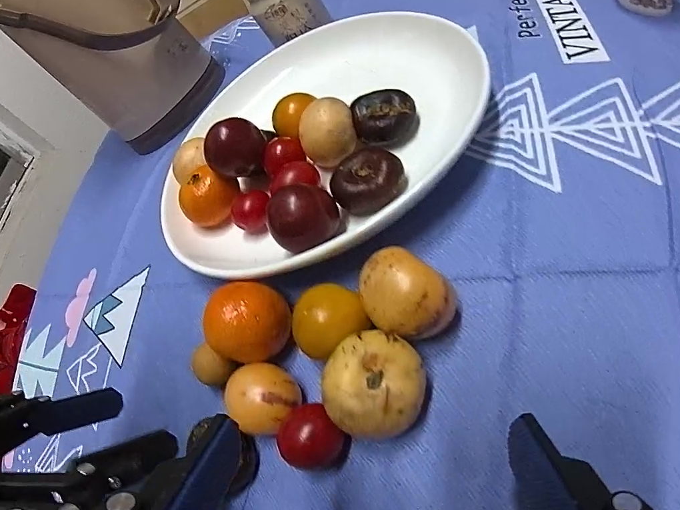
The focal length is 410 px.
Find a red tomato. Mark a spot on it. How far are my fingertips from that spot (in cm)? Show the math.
Where the fingertips would meet: pixel (376, 427), depth ~ 12.9 cm
Red tomato: pixel (311, 436), depth ~ 17.6 cm
Forward = object depth - fingertip depth = 17.6 - 12.9 = 4.7 cm
Right of the fingertips ~ -2.8 cm
Down from the fingertips ~ 1.8 cm
Total distance = sqrt(forward**2 + right**2 + down**2) = sqrt(4.7**2 + (-2.8)**2 + 1.8**2) = 5.8 cm
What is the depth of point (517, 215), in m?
0.204
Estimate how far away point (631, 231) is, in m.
0.174
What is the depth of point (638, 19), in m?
0.219
